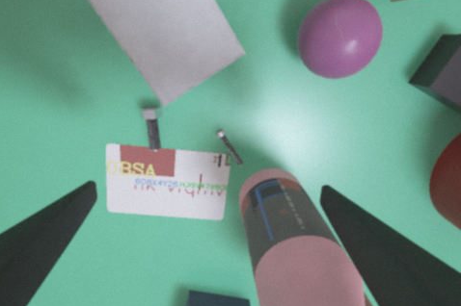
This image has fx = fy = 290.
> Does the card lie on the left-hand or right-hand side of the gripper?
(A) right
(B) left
(B)
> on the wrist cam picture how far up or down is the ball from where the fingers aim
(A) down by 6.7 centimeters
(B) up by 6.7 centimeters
(B)
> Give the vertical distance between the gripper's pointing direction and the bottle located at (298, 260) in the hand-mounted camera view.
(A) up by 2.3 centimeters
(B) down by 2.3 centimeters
(B)
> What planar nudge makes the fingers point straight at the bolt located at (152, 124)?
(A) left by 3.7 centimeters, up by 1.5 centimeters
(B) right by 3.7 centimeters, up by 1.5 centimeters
(A)
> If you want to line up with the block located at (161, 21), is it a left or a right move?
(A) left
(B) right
(A)
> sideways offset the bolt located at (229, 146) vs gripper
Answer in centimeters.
Right by 1.2 centimeters
